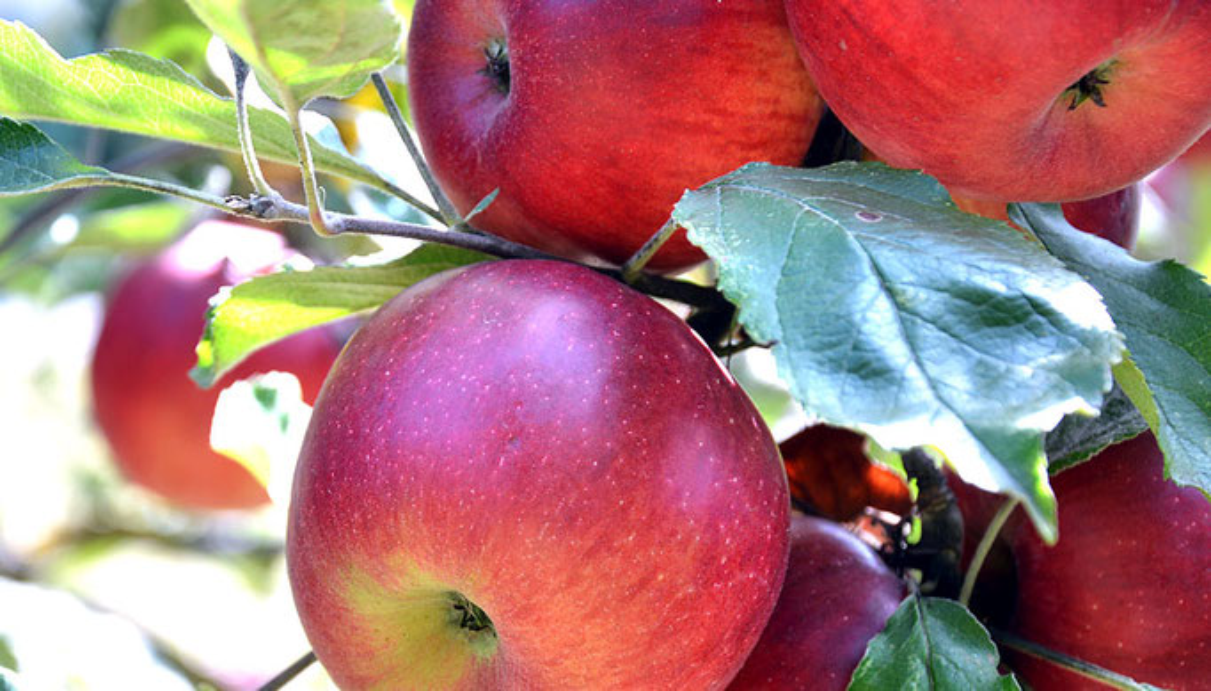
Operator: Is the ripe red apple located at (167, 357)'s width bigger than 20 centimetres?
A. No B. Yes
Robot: A
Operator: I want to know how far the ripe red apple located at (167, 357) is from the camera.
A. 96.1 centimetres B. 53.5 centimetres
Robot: B
